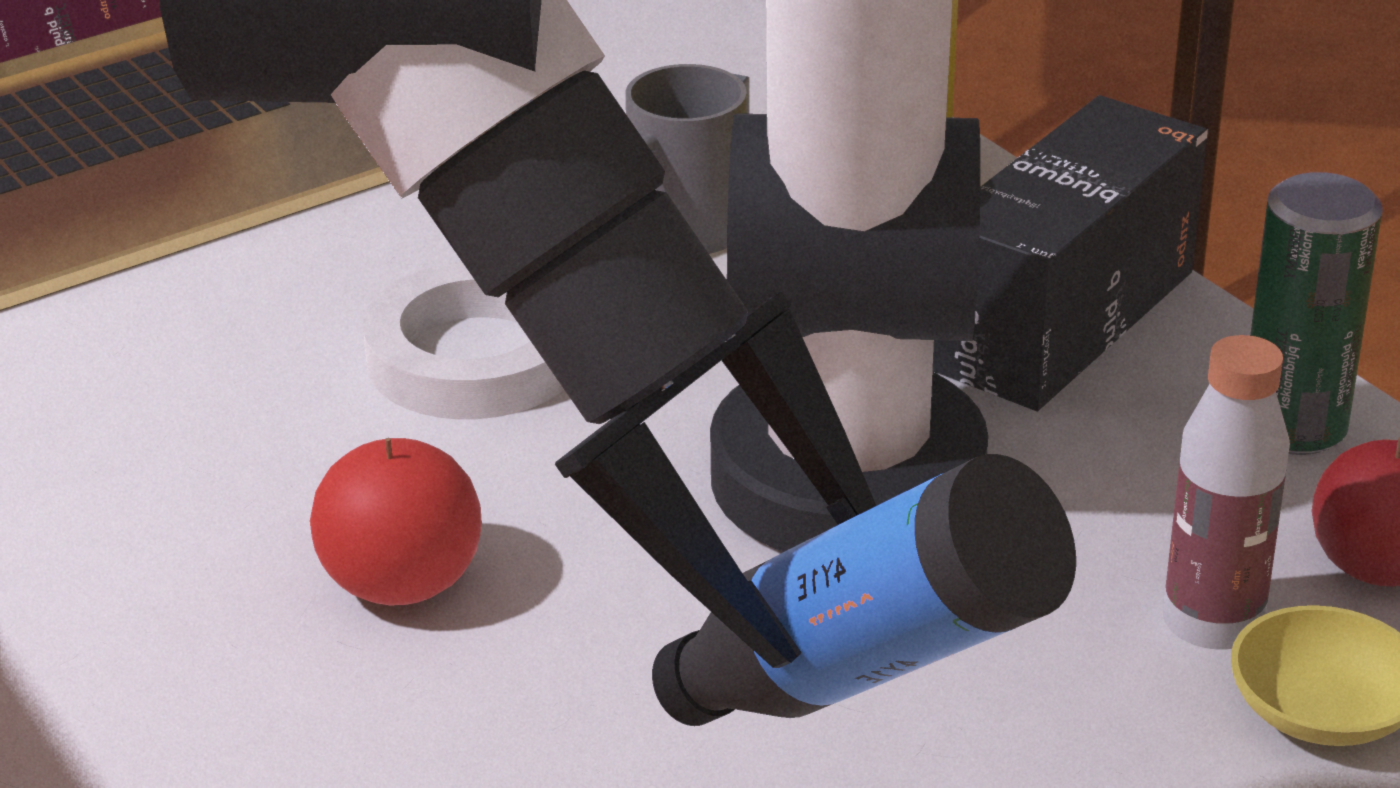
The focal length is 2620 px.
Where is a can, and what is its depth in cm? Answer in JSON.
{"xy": [1316, 299], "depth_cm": 123.3}
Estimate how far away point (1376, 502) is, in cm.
116.7
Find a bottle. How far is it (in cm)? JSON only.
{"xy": [1228, 497], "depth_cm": 112.1}
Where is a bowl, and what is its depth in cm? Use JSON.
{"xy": [1321, 674], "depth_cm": 114.7}
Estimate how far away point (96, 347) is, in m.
1.382
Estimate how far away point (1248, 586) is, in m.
1.150
